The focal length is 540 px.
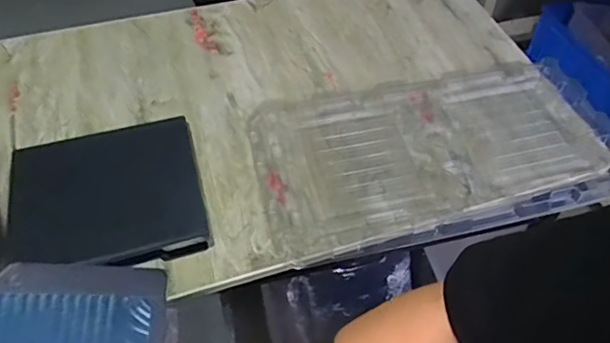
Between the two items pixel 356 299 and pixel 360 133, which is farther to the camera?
pixel 356 299

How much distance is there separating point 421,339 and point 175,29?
78.9 cm

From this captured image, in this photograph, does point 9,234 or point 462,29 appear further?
point 462,29

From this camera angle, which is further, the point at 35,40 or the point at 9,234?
the point at 35,40

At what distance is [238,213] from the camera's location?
2.406 feet

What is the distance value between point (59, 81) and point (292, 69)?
0.364 m

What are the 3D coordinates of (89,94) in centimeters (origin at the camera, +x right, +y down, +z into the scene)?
(-33.2, -11.9, 85.5)

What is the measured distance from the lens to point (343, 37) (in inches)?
37.74

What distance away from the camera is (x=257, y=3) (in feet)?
3.410

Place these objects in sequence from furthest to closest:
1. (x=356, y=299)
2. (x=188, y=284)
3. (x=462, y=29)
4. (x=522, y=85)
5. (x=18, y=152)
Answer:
1. (x=356, y=299)
2. (x=462, y=29)
3. (x=522, y=85)
4. (x=18, y=152)
5. (x=188, y=284)

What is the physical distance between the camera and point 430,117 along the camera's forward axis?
2.777 ft

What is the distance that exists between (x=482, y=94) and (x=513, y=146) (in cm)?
12.3

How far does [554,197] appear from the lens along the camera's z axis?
0.741 metres

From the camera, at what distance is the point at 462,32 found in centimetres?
101.8

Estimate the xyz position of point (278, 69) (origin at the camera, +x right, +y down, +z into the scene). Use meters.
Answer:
(-0.044, -0.174, 0.919)

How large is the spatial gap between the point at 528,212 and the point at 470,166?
0.109 meters

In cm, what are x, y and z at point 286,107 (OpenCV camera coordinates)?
(-2.9, -10.1, 84.8)

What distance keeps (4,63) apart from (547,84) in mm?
913

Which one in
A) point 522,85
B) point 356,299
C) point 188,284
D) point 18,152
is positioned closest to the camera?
point 188,284

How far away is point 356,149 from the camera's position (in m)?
0.786

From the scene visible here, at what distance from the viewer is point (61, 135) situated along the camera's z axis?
0.823m

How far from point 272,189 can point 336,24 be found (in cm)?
36.9

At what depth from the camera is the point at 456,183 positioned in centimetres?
75.7
